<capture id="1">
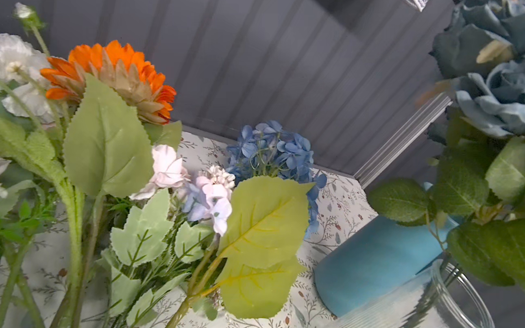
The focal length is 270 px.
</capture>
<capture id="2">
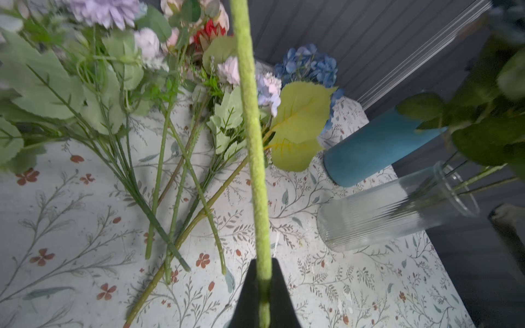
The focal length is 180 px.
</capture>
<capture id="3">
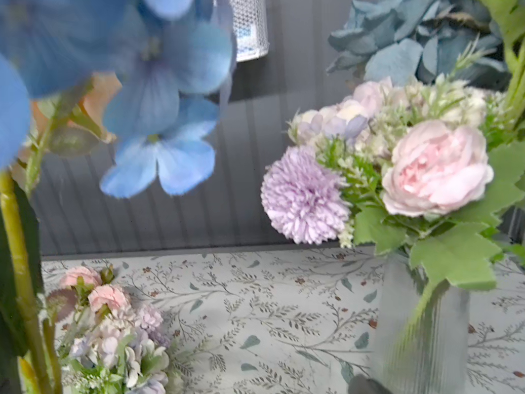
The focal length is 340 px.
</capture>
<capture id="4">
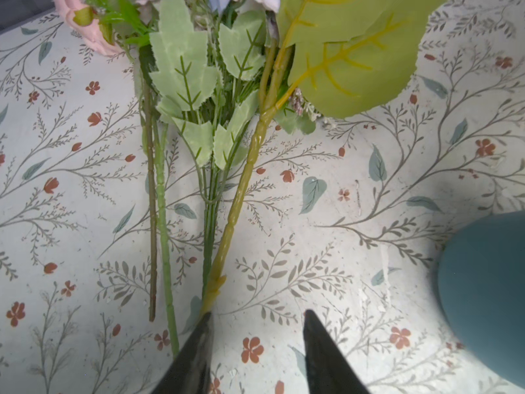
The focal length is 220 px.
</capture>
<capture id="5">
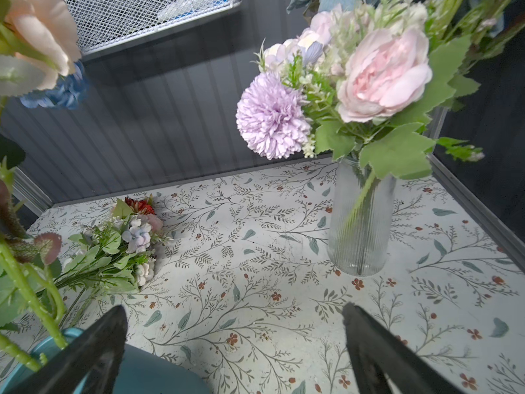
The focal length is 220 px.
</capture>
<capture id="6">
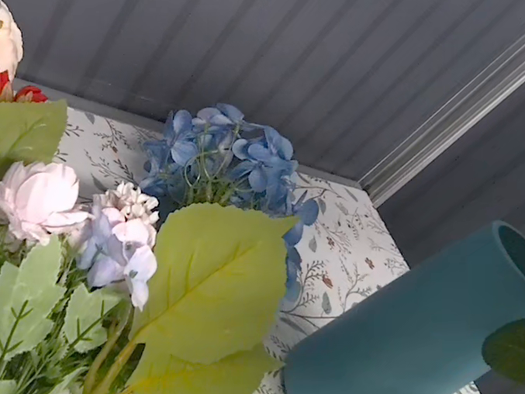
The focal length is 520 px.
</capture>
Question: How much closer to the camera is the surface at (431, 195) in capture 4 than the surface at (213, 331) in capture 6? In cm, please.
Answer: 16.7cm

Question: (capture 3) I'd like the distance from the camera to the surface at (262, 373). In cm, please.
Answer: 45.7cm

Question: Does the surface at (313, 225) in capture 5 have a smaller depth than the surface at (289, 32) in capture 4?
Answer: No

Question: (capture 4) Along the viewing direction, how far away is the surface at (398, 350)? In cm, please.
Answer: 15.4cm

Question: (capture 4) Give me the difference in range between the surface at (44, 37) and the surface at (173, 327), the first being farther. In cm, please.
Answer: 10.0cm

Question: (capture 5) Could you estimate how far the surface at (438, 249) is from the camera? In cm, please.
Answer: 38.4cm

